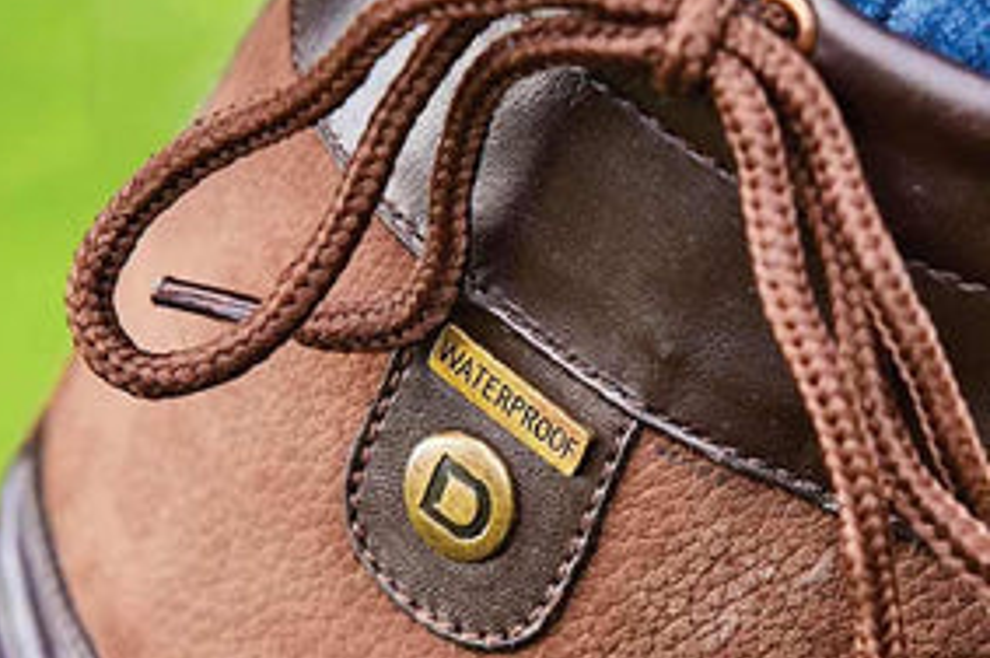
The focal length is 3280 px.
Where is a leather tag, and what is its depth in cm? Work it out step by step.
Position in the image: (453, 449)
Opposite edges: (467, 645), (498, 323)
Size in pixels = sqrt((498 - 467)**2 + (645 - 323)**2) = 323 px
True size ~ 3.9 cm
Depth = focal length * true size / size in pixels = 3280 * 3.9 / 323 = 39.6 cm
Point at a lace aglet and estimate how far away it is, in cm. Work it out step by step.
Position in the image: (204, 299)
Opposite edges: (152, 292), (257, 309)
Size in pixels = sqrt((257 - 152)**2 + (309 - 292)**2) = 106 px
True size ~ 1.3 cm
Depth = focal length * true size / size in pixels = 3280 * 1.3 / 106 = 40.2 cm
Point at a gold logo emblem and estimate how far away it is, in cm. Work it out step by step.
Position in the image: (508, 400)
Opposite edges: (435, 341), (582, 460)
Size in pixels = sqrt((582 - 435)**2 + (460 - 341)**2) = 189 px
True size ~ 2.3 cm
Depth = focal length * true size / size in pixels = 3280 * 2.3 / 189 = 39.9 cm
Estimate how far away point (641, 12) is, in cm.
36.4
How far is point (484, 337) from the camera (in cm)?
39.6
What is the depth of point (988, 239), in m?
0.366
